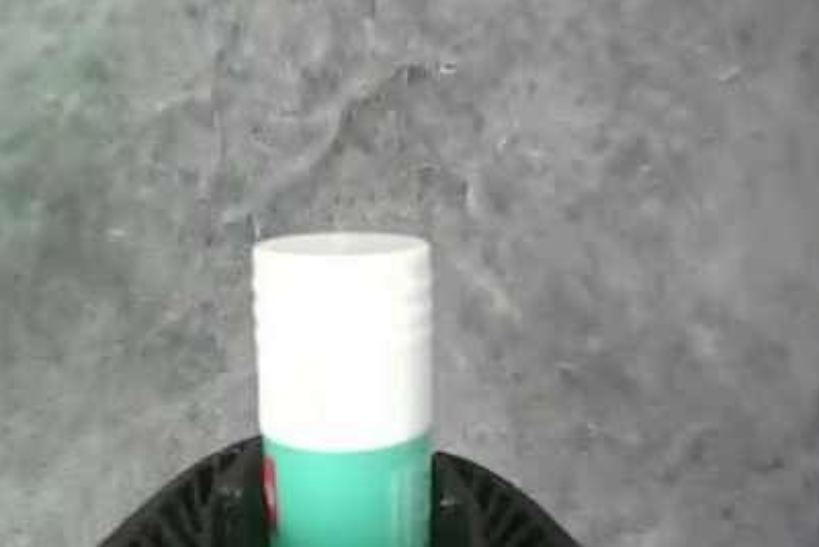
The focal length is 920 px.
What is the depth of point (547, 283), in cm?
19.6
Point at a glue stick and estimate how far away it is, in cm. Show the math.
Location: (340, 347)
Edge pixels: (274, 524), (427, 524)
Apparent span = 427 - 274 = 153 px
Actual span ≈ 2.0 cm
Distance = focal length * actual span / apparent span = 920 * 2.0 / 153 = 12.0 cm
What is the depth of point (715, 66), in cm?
18.9
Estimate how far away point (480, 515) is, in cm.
11.7
